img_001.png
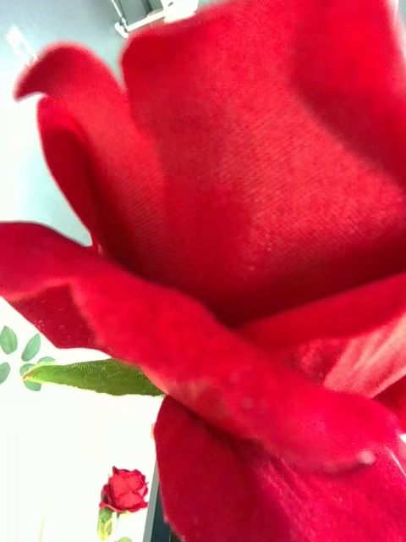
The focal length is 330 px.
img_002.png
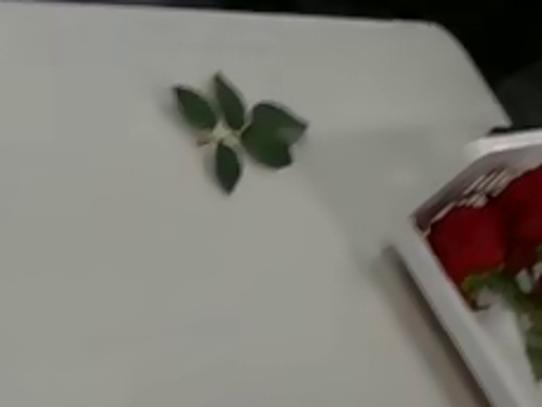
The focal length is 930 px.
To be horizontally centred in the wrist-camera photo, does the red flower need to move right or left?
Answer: Left
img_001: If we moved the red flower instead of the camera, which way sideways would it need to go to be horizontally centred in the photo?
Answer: Right
